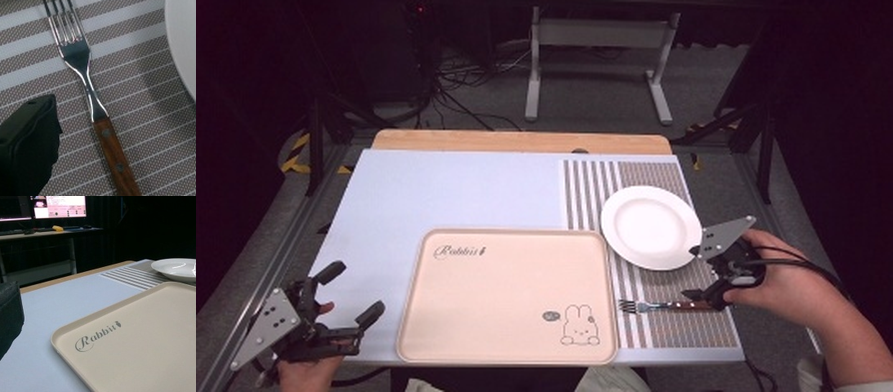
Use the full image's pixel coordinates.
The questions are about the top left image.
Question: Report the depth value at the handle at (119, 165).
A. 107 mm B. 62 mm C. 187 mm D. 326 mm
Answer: C.

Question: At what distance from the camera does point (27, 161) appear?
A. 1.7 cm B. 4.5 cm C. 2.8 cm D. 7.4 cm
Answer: D.

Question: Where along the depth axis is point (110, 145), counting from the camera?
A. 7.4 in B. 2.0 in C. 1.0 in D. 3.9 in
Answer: A.

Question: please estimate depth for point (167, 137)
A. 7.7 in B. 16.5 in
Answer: A.

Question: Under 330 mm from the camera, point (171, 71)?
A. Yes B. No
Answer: A.

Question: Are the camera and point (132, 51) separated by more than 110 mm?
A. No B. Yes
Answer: B.

